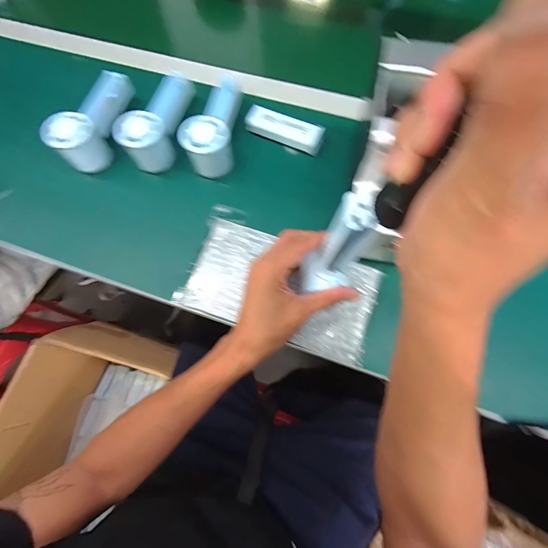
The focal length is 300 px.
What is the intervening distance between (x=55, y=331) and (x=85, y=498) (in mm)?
564

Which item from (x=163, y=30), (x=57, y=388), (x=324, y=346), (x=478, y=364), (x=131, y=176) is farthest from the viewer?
(x=163, y=30)

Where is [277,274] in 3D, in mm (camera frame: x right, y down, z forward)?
(3, 1, 292)

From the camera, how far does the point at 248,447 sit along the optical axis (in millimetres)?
451

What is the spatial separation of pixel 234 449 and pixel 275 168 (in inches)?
19.17

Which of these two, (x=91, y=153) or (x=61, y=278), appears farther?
(x=61, y=278)

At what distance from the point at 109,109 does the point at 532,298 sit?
71.1 centimetres

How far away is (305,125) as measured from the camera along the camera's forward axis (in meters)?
0.412

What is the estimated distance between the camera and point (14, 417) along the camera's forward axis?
0.683m

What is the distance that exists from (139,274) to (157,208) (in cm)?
14.8

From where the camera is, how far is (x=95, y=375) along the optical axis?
90.4 centimetres

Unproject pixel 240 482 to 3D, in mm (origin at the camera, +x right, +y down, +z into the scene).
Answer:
(-45, 283, 402)

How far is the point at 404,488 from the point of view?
0.225m

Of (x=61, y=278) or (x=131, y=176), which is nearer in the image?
(x=131, y=176)

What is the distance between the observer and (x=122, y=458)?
1.015 feet

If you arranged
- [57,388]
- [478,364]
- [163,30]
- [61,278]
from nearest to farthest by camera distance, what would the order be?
[478,364]
[57,388]
[61,278]
[163,30]

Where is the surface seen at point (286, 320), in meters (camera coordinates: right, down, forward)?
(0.012, 0.045, 0.291)

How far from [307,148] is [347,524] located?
0.539 metres

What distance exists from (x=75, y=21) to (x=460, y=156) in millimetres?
1763

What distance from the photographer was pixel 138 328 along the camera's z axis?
1.035 m

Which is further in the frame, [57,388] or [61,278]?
[61,278]

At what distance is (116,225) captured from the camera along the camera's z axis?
53.1 cm

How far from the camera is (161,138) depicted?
39.4cm
